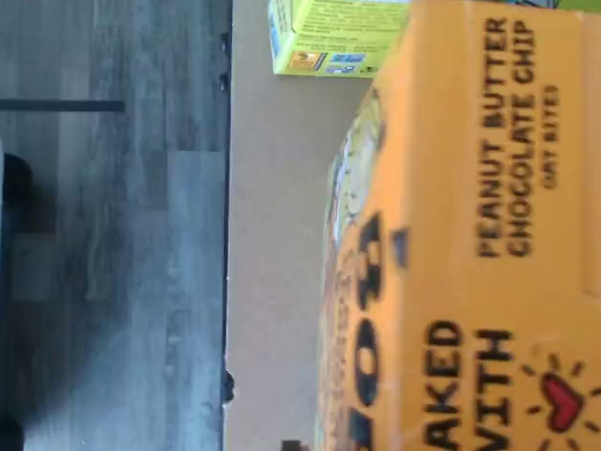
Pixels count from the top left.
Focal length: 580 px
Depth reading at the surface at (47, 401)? 91.0 cm
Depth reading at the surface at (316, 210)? 26.1 cm
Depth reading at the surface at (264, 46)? 26.8 cm
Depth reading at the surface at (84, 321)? 93.2 cm
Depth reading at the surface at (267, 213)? 25.8 cm
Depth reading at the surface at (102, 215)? 95.7 cm
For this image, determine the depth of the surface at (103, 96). 98.3 cm
